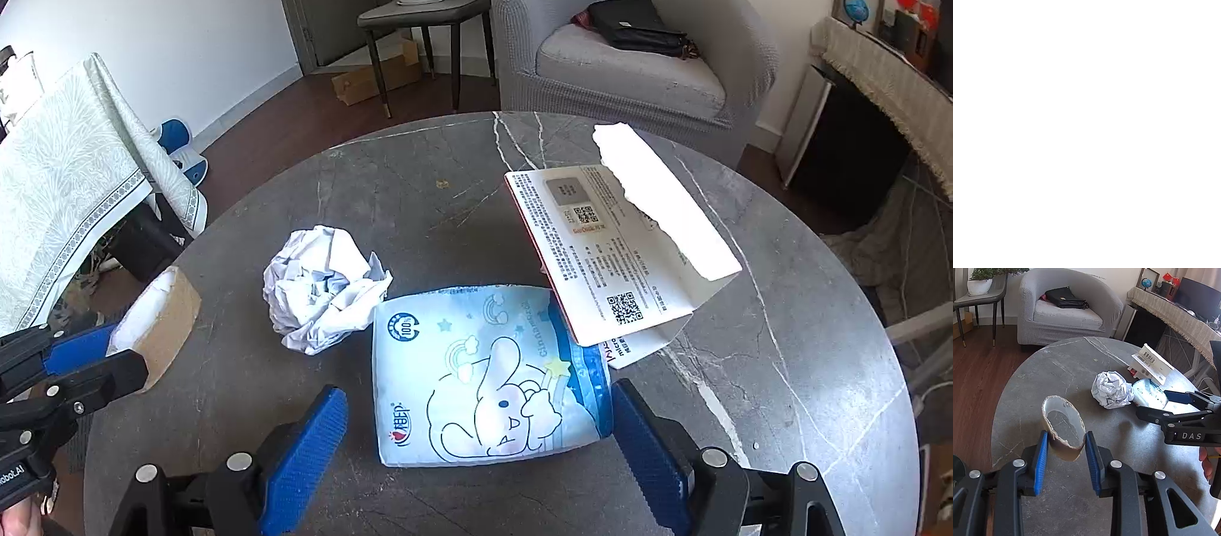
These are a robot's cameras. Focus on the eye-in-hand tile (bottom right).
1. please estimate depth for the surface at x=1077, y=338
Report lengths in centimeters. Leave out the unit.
30.8
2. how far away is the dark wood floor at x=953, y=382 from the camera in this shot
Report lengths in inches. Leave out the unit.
26.8
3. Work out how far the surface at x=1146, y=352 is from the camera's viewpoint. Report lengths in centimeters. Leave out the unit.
25.5
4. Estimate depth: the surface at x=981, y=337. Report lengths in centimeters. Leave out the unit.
104.0
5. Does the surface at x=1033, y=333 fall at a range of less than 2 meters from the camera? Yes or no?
yes
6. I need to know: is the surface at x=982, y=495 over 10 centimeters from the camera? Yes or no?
no
